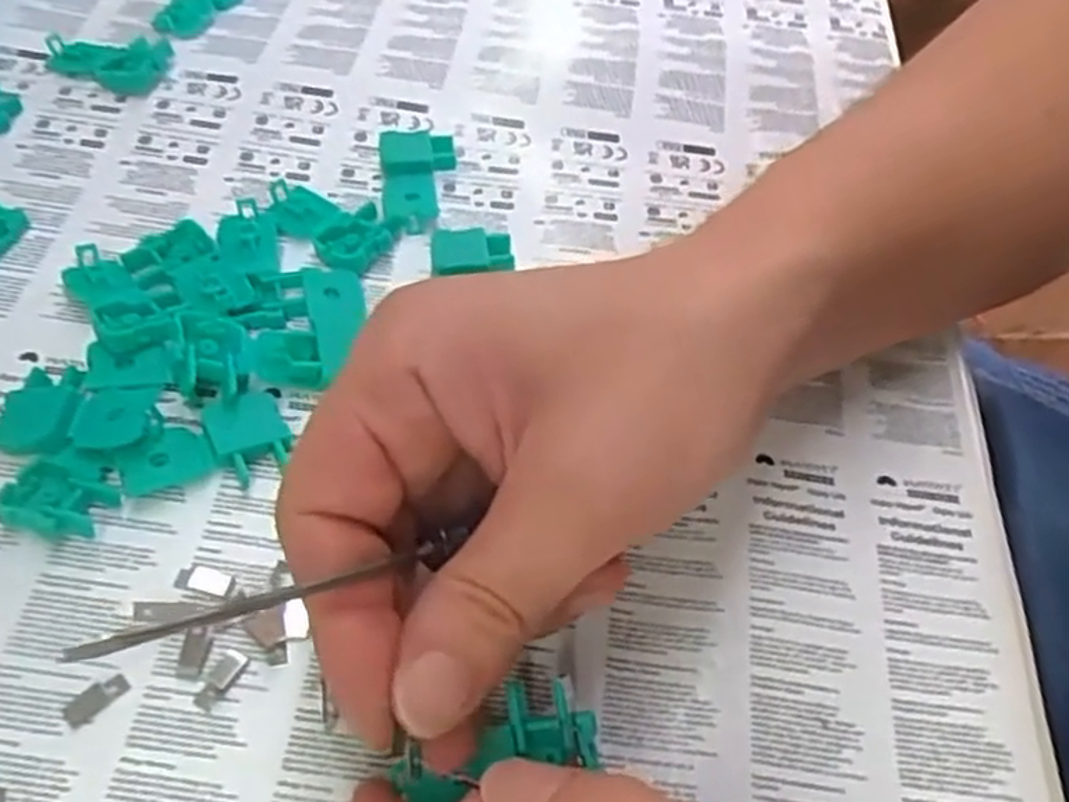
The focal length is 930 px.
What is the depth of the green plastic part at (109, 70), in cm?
33.3
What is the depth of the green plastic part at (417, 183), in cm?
31.4
